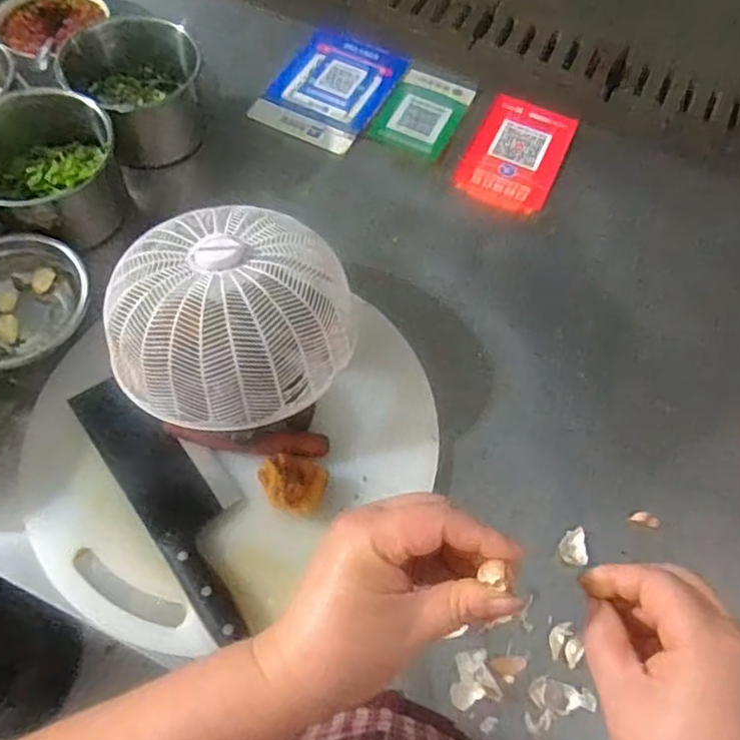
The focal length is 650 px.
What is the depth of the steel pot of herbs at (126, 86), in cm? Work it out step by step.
Endpoints: (134, 15), (135, 169)
Real size ≈ 18.6 cm
Apparent size = √((135 - 134)² + (169 - 15)²) = 154 px
Depth = focal length × real size / apparent size = 650 × 18.6 / 154 = 78.5 cm
